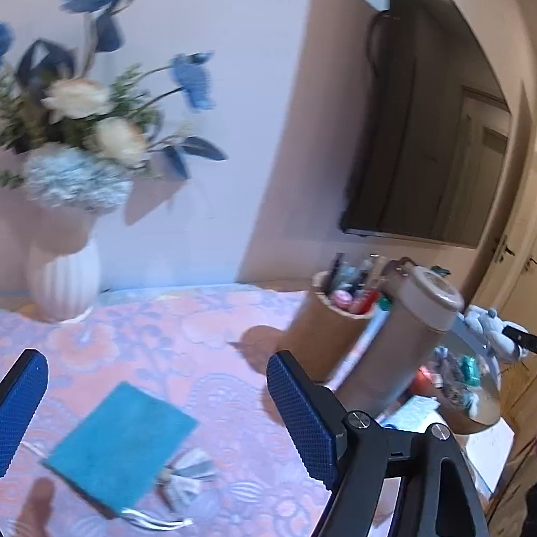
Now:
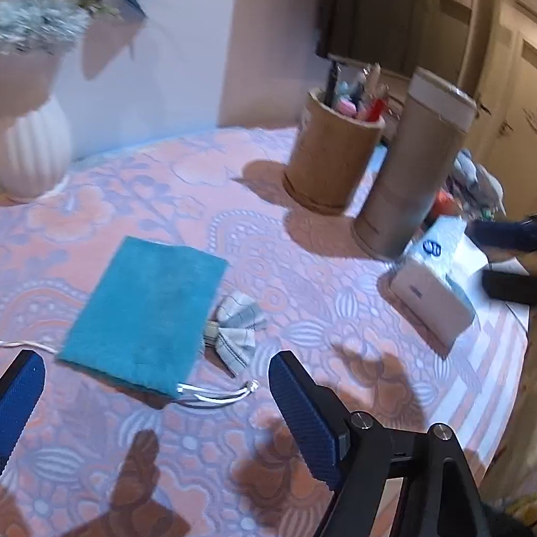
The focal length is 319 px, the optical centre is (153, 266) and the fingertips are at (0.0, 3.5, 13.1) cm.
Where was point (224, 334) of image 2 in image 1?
[174, 480]
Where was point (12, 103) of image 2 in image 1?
[55, 241]
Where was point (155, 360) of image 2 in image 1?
[114, 486]
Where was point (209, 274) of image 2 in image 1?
[178, 431]
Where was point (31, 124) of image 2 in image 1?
[67, 263]
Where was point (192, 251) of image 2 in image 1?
[170, 408]
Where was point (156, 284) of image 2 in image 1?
[133, 427]
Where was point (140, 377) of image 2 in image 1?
[99, 494]
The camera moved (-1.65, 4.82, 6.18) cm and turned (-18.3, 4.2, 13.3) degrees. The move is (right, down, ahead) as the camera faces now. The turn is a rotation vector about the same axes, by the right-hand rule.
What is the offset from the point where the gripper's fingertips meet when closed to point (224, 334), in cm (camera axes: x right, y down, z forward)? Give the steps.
In image 1: (174, 480)
Lens distortion: too large to triangulate
Depth: about 20.8 cm
Right of the camera: about 4.8 cm
Down from the camera: about 4.6 cm
Offset = (right, down, depth) - fingertips = (4.8, 4.6, 20.8) - (0.0, 3.5, 13.1) = (4.8, 1.1, 7.7) cm
Is that point where the fingertips would close? no
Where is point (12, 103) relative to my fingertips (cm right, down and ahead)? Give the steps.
In image 1: (55, 241)
Lens distortion: too large to triangulate
Depth: about 24.5 cm
Right of the camera: about -13.0 cm
Down from the camera: about -15.0 cm
Offset = (right, down, depth) - fingertips = (-13.0, -15.0, 24.5) - (0.0, 3.5, 13.1) = (-13.0, -18.5, 11.4) cm
Is that point where the fingertips would close? no
